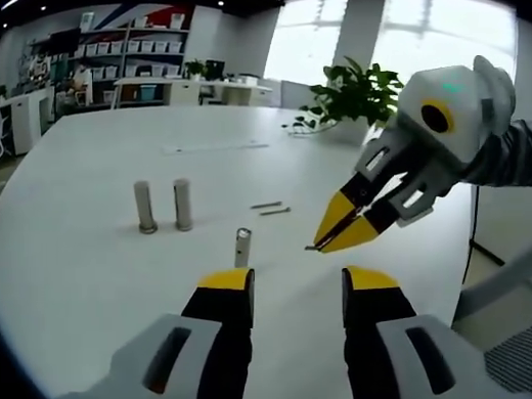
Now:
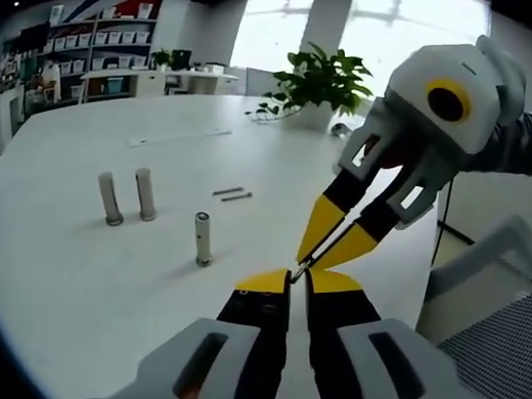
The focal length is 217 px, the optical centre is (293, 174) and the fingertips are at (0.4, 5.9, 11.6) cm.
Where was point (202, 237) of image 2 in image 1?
[242, 252]
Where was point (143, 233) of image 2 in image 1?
[179, 242]
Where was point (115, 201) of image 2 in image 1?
[150, 209]
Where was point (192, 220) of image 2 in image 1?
[233, 236]
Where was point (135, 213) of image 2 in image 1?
[171, 222]
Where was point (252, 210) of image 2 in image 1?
[290, 225]
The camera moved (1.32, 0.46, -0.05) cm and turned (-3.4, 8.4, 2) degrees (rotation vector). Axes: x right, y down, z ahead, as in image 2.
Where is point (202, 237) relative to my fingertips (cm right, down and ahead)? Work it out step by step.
Match in image 1: (242, 252)
Lens distortion: too large to triangulate
Estimated depth ≈ 18.4 cm
Right of the camera ≈ -8.5 cm
Down from the camera ≈ 5.9 cm
Offset = (right, down, depth) − fingertips = (-8.5, 5.9, 18.4) − (0.4, 5.9, 11.6) = (-8.9, 0.0, 6.8) cm
Between the fingers? no
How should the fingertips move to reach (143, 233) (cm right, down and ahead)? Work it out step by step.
Match in image 1: (179, 242)
Lens distortion: too large to triangulate
Estimated depth ≈ 20.6 cm
Right of the camera ≈ -17.7 cm
Down from the camera ≈ 7.0 cm
Offset = (right, down, depth) − fingertips = (-17.7, 7.0, 20.6) − (0.4, 5.9, 11.6) = (-18.1, 1.1, 9.0) cm
Between the fingers? no
